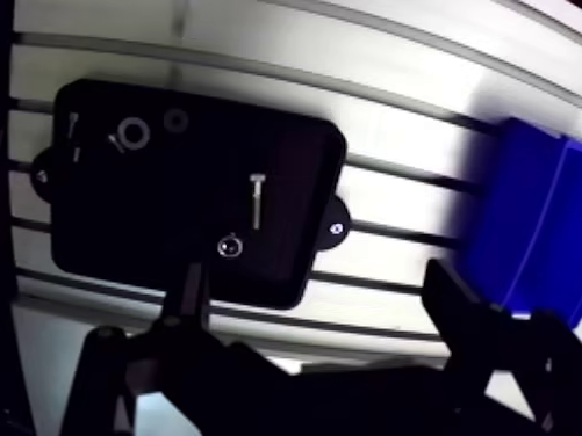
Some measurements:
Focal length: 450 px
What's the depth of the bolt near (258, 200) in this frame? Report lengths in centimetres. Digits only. 30.9
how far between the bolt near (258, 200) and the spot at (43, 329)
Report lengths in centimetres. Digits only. 23.4
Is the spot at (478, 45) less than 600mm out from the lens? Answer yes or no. yes
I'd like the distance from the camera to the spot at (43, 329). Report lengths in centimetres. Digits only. 35.0
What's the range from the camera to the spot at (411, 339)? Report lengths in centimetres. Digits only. 40.3
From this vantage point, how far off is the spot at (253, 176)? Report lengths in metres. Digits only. 0.294
